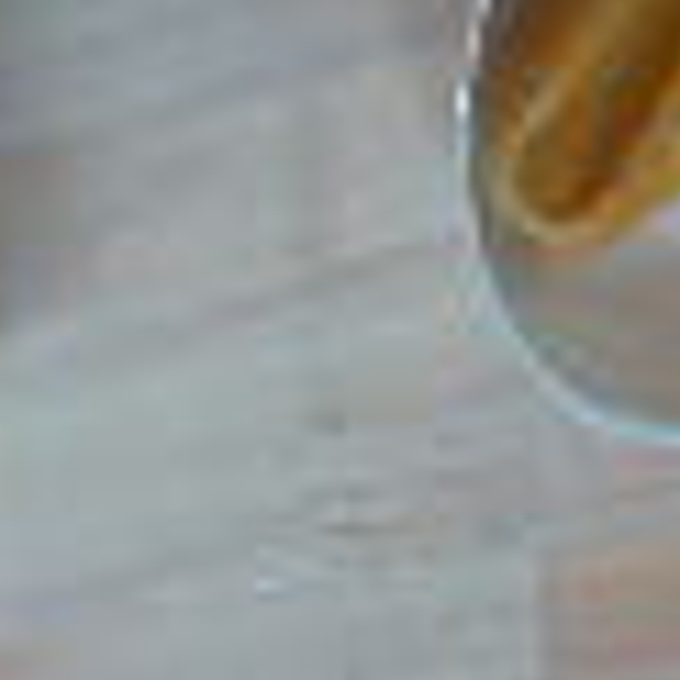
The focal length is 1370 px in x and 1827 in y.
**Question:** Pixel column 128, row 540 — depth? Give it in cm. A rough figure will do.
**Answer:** 38 cm from the camera.

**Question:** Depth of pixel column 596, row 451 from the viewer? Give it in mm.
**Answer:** 375 mm, roughly.

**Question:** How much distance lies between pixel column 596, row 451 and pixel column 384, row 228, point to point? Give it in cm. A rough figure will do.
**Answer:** I get 8 cm.

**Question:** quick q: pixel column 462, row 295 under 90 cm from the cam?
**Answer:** Yes.

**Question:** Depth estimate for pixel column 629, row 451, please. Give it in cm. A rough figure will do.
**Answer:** Close to 38 cm.

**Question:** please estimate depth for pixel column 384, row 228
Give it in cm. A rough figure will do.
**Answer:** Somewhere near 35 cm.

